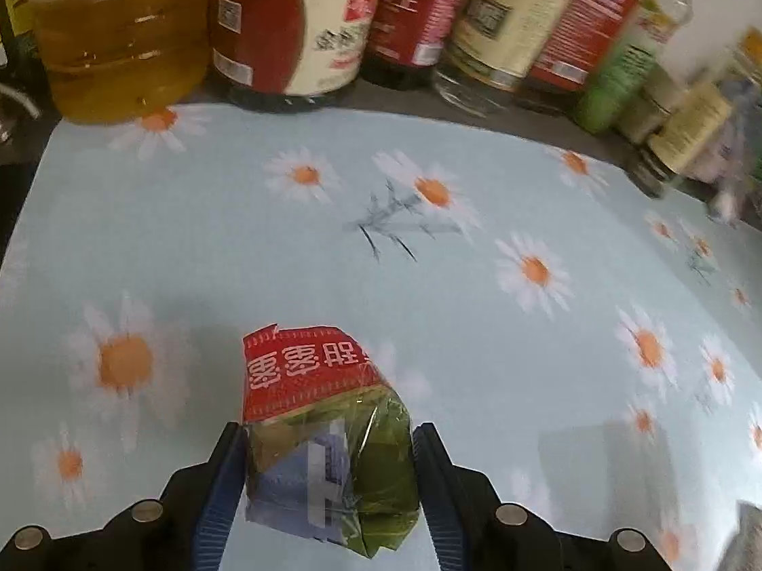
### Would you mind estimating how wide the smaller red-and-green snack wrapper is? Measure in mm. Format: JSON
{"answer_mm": 46}

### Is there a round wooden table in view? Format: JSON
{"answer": false}

